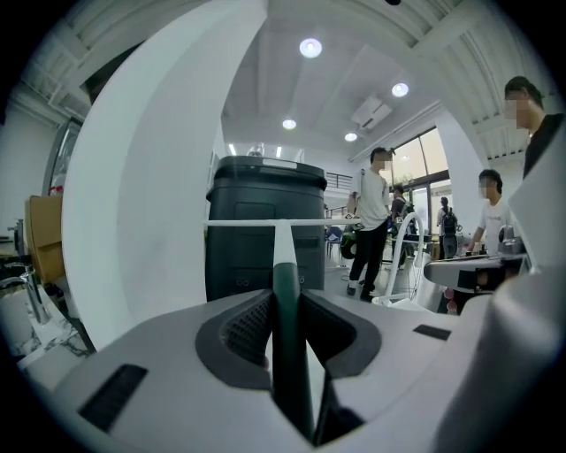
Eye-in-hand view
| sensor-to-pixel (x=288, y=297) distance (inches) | 3.9 |
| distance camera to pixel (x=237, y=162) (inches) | 17.0 |
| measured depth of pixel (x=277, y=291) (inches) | 4.0 |
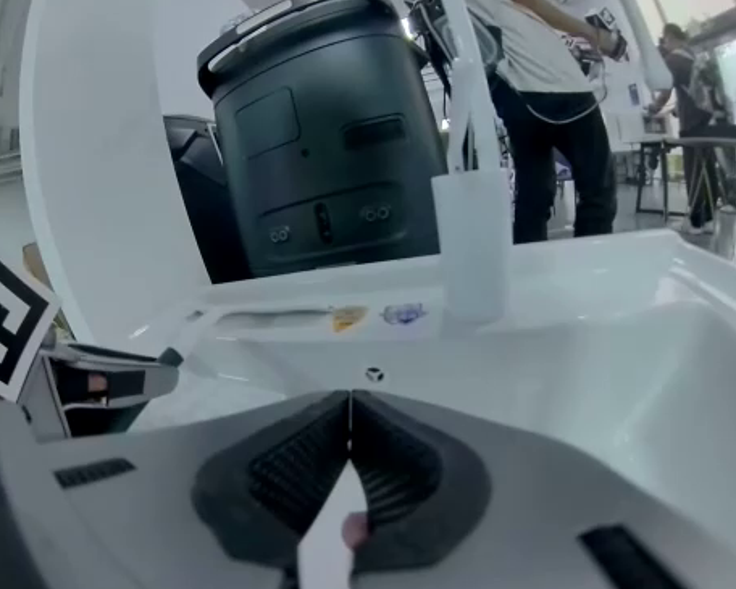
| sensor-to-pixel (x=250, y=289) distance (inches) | 13.2 |
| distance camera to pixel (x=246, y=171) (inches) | 19.0 |
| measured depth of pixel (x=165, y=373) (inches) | 6.5 |
